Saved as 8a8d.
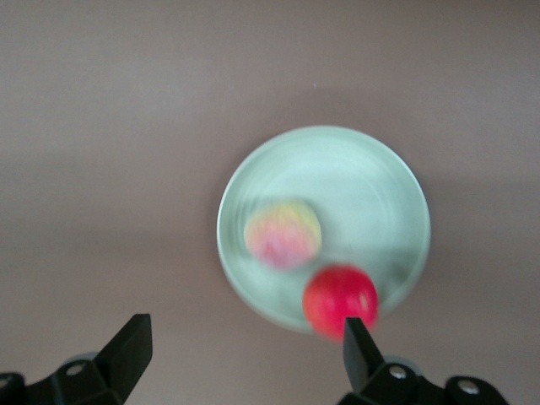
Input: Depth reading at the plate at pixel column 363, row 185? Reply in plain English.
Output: Roughly 359 mm.
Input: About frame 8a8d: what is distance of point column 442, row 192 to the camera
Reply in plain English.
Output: It's about 360 mm away.
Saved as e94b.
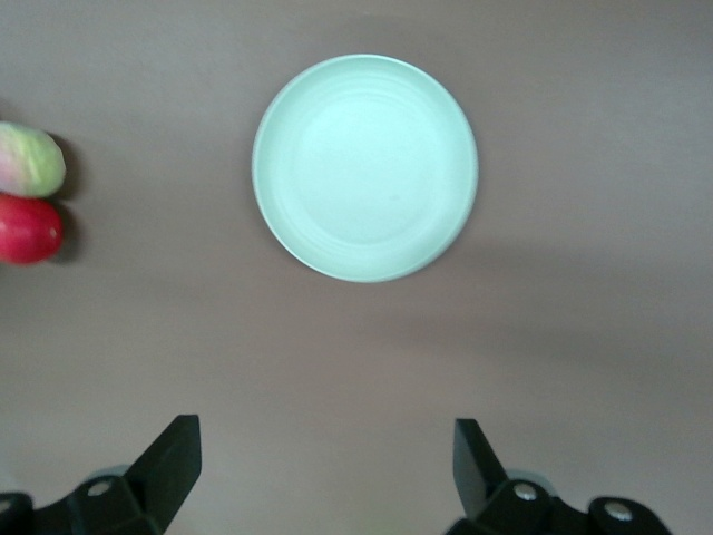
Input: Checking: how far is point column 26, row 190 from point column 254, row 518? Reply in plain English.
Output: Approximately 497 mm.
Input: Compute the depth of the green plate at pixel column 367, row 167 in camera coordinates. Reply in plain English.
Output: Depth: 456 mm.
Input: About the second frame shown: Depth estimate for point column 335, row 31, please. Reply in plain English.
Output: Around 427 mm.
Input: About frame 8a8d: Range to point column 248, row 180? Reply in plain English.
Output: Its depth is about 356 mm.
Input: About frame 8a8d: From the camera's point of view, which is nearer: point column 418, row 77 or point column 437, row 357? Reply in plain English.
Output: That would be point column 418, row 77.
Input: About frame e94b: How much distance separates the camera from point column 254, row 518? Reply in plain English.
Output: About 596 mm.
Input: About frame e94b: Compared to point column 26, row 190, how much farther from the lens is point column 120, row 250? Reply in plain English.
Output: Point column 120, row 250 is 68 mm farther back.
